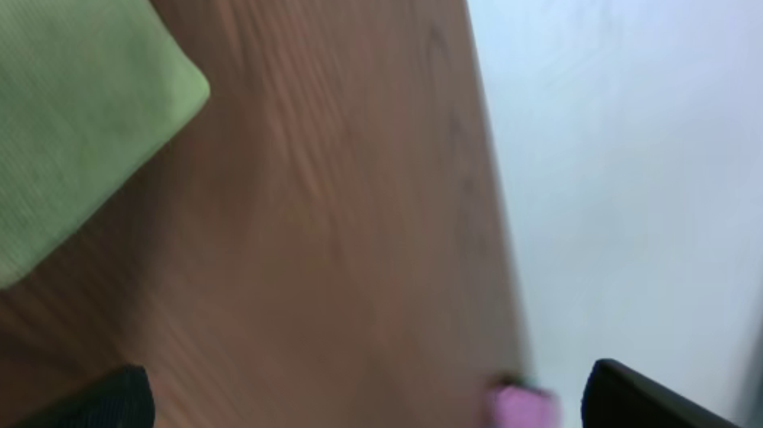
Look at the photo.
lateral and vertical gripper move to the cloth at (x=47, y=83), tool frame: left: 118 millimetres; up: 40 millimetres
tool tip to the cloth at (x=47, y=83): 166 millimetres
